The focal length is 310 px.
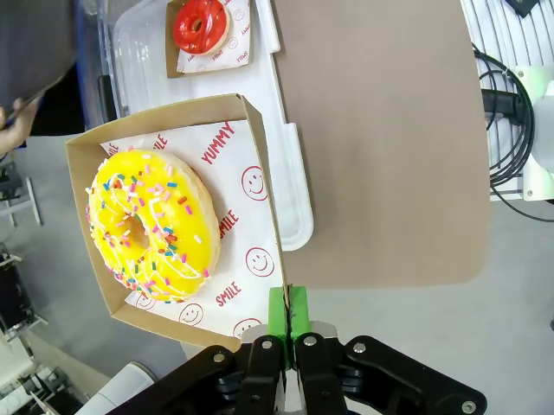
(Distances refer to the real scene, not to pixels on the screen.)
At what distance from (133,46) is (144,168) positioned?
0.461 m

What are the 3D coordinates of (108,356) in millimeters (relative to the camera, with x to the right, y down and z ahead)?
(-1758, 1532, 2708)

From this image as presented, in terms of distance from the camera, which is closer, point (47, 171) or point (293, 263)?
point (293, 263)

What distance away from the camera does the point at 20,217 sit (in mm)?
2705

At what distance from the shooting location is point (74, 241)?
7.497 ft

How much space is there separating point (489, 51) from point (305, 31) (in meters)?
0.328

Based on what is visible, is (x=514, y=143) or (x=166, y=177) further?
(x=514, y=143)

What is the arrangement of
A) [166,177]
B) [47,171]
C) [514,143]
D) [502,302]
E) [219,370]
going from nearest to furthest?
[219,370], [166,177], [514,143], [502,302], [47,171]

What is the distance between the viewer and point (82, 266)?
233.9cm

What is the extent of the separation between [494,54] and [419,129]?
253mm

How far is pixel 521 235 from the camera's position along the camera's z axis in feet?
2.507

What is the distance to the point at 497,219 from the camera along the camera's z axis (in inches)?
30.73

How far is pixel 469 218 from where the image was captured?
373 millimetres

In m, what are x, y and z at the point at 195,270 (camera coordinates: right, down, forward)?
(-0.041, 0.030, 0.152)

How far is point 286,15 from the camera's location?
372 millimetres

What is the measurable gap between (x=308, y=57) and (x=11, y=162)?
3574mm

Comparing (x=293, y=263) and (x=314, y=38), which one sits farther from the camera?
(x=293, y=263)

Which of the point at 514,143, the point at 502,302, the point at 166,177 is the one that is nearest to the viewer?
the point at 166,177

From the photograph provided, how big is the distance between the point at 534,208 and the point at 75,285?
325.0 centimetres

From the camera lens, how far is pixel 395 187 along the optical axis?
397 mm

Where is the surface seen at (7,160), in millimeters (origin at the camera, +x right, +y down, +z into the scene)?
(-2982, -561, 2512)

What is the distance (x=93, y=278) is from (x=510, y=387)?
297.6 cm

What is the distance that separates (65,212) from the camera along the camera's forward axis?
2.222 m
